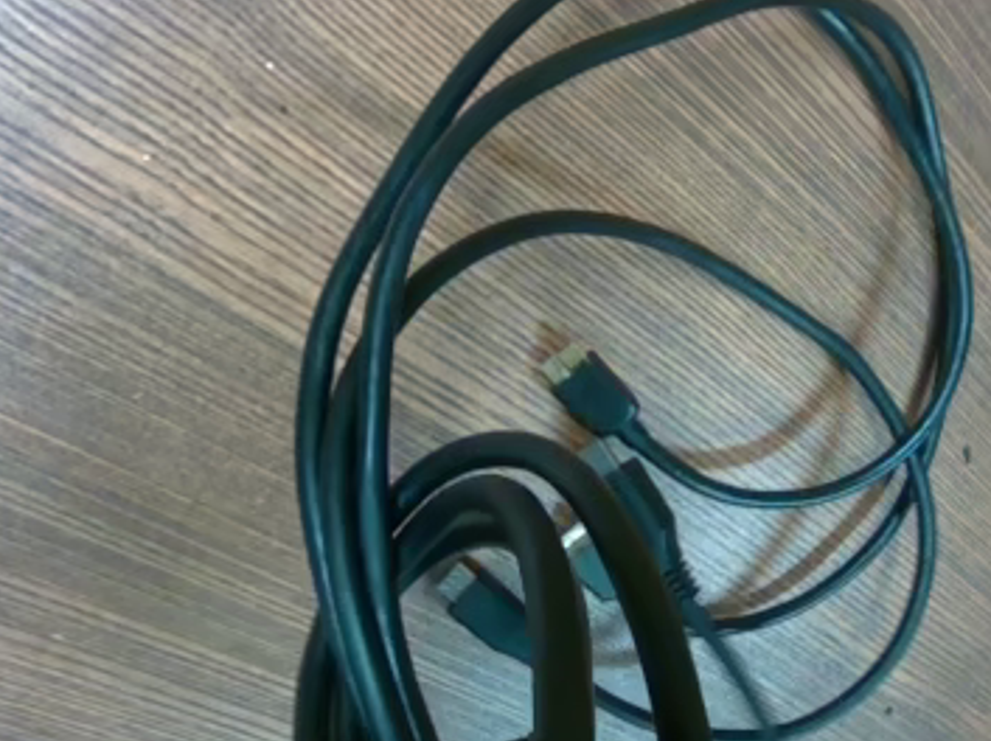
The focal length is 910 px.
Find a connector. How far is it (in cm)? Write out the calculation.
Position in the image: (599, 399)
Endpoints: (553, 353), (624, 425)
Apparent size = √((624 - 553)² + (425 - 353)²) = 101 px
Real size ≈ 2.8 cm
Distance = focal length × real size / apparent size = 910 × 2.8 / 101 = 25.2 cm
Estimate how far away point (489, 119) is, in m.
0.211
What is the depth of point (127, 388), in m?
0.206
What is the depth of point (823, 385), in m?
0.284
